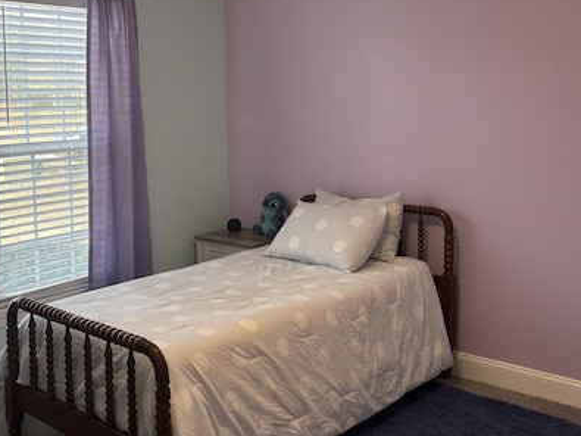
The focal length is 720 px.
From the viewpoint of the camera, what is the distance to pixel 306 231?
370cm

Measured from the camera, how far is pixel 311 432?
289 cm

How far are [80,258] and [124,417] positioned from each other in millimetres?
1545

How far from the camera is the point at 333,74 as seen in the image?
162 inches

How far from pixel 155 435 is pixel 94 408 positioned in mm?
385

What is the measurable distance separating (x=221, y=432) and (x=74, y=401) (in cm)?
60

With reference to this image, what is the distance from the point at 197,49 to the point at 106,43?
2.55 feet

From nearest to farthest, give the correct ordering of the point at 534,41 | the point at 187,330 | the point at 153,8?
the point at 187,330 → the point at 534,41 → the point at 153,8

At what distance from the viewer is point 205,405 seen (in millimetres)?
2487

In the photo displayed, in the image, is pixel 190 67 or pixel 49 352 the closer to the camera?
pixel 49 352

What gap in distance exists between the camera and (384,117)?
394 centimetres

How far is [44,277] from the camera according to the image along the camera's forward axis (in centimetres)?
373

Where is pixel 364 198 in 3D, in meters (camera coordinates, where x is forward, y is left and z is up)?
(4.09, -0.41, 0.11)

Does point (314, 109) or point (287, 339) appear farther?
point (314, 109)

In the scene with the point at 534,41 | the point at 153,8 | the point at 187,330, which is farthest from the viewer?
the point at 153,8

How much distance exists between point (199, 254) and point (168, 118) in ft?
2.83

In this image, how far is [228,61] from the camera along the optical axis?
4588 millimetres

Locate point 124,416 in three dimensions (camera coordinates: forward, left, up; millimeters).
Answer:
(2528, 582, -690)

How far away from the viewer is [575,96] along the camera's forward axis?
10.9 feet

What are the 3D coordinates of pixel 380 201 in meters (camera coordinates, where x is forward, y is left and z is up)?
(3.78, -0.46, 0.09)

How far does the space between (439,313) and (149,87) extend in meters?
2.03

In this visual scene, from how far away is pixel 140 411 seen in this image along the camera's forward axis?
8.06 ft

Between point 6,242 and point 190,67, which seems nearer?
point 6,242
